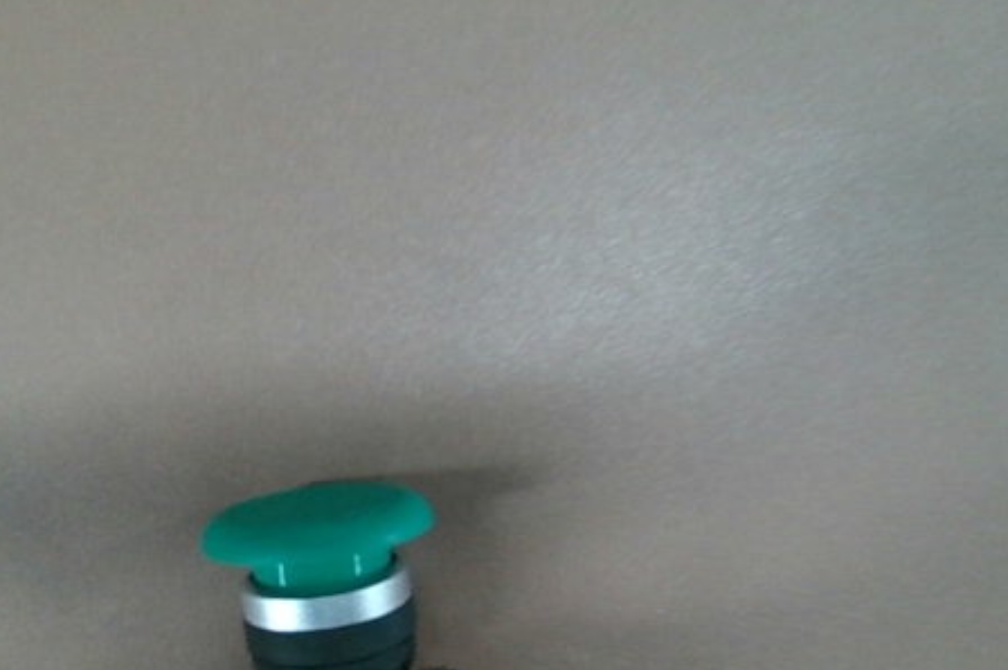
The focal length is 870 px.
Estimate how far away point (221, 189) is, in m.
0.16
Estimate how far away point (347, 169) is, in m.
0.16
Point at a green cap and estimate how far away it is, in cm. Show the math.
Position in the image: (329, 536)
Edges: (206, 553), (429, 525)
Apparent size = √((429 - 206)² + (553 - 525)²) = 225 px
True size ≈ 4.0 cm
Depth = focal length · true size / apparent size = 870 · 4.0 / 225 = 15.5 cm
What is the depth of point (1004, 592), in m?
0.17
